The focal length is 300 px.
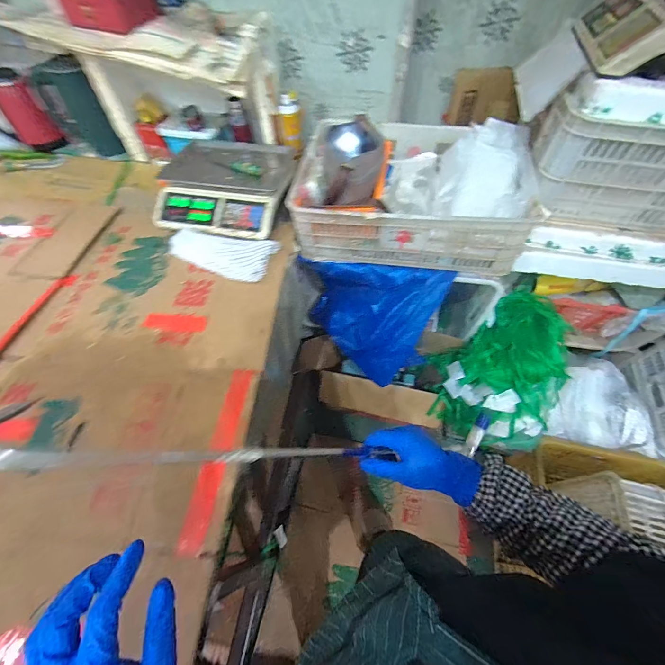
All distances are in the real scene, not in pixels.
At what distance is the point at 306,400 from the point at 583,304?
1.12 meters

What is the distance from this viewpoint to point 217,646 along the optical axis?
2.785 ft

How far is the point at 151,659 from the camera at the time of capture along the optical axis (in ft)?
0.72

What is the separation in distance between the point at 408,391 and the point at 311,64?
103.8cm

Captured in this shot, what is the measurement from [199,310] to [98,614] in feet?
1.84

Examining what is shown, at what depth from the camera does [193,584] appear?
431mm

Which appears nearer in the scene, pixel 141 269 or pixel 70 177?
pixel 141 269

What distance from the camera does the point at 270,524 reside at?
1.01 m

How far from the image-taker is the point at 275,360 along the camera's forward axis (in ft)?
2.23

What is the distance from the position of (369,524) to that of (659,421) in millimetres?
1076

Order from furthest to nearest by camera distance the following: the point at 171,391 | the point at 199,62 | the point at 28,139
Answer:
the point at 28,139
the point at 199,62
the point at 171,391

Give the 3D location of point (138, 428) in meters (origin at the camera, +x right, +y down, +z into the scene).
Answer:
(-0.347, 0.171, 0.543)

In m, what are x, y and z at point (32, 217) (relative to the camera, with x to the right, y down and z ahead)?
(-0.900, -0.344, 0.913)

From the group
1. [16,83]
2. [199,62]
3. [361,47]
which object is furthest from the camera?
[16,83]

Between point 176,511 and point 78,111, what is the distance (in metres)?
1.27

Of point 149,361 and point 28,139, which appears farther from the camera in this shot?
point 28,139

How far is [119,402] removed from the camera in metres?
0.57

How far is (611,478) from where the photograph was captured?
2.503 ft

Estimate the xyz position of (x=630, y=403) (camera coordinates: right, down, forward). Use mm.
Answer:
(1044, 250, 1067)

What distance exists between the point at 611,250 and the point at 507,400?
1.539ft

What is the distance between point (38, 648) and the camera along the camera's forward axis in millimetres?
198

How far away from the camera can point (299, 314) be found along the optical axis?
1195 mm
